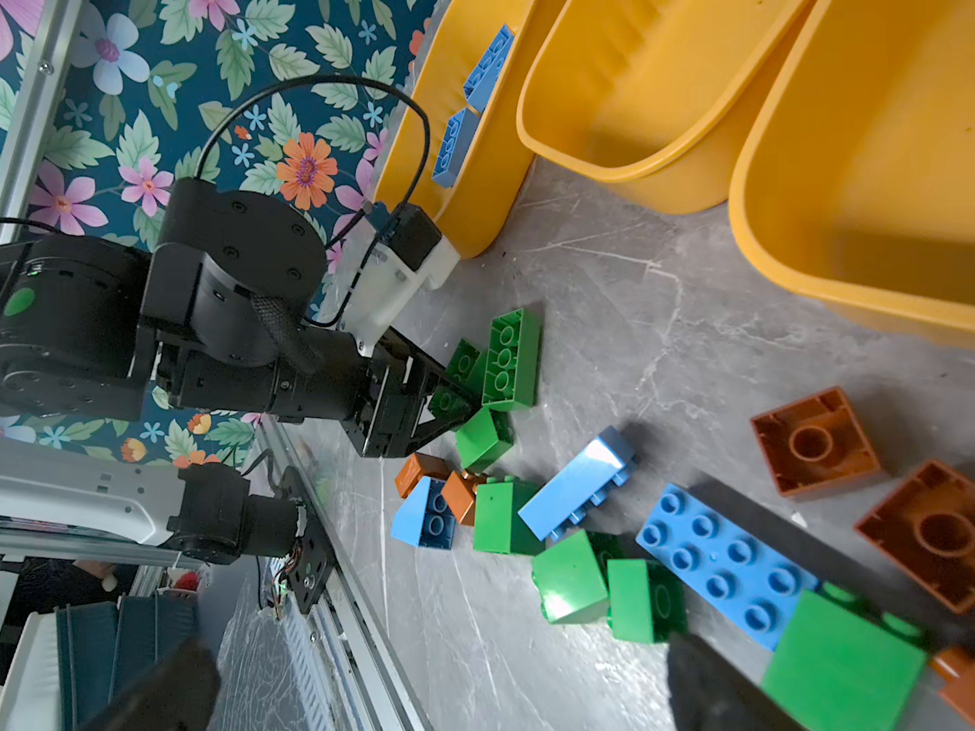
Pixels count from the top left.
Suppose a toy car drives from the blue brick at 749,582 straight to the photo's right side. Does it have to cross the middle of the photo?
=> no
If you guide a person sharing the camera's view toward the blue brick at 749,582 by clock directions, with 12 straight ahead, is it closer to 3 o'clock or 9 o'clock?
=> 3 o'clock
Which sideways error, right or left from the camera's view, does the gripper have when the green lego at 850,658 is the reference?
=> left
